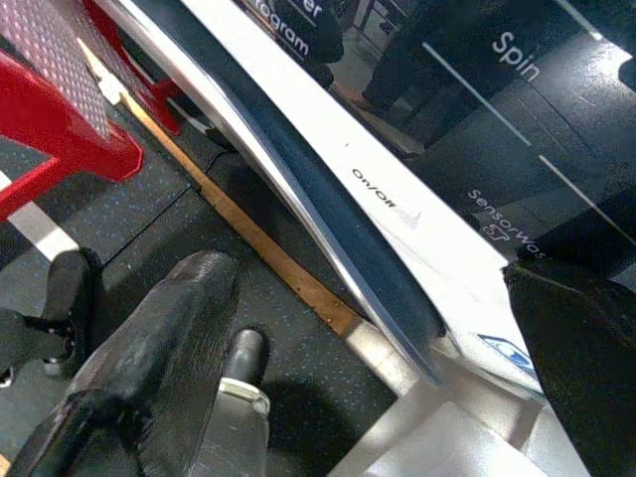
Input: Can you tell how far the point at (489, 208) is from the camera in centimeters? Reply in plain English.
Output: Roughly 9.8 cm.
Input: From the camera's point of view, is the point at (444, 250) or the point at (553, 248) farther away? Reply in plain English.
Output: The point at (444, 250) is deeper.
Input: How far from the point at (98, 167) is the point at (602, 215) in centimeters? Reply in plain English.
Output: I get 62.1 cm.
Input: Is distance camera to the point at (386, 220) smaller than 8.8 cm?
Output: nope
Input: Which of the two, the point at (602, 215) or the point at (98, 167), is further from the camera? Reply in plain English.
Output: The point at (98, 167), by depth.
